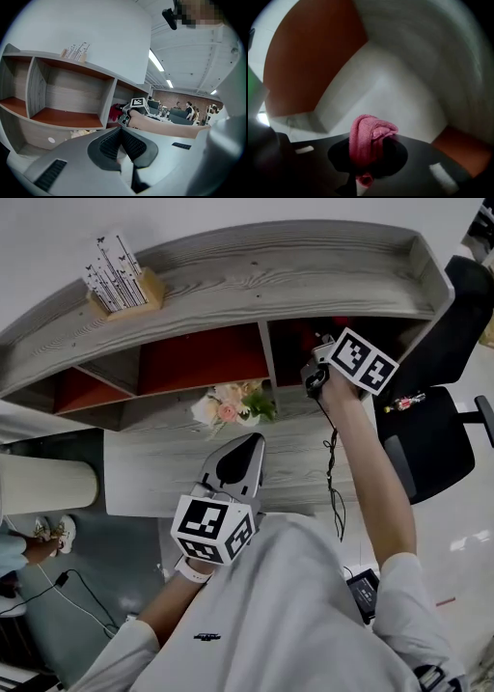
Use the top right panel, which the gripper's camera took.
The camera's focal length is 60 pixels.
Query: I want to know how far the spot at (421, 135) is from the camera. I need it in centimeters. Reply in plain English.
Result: Measured from the camera, the spot at (421, 135) is 9.4 cm away.
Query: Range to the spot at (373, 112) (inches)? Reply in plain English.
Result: The spot at (373, 112) is at a depth of 4.5 in.
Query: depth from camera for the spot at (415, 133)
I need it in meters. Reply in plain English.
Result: In camera coordinates, the spot at (415, 133) has a depth of 0.098 m.
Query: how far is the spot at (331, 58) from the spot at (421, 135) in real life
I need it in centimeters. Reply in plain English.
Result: The estimated distance from the spot at (331, 58) to the spot at (421, 135) is 23.6 cm.
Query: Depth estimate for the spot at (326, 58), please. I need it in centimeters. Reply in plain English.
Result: Relative to the camera, the spot at (326, 58) sits at a depth of 8.2 cm.
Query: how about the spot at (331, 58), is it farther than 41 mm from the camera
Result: Yep
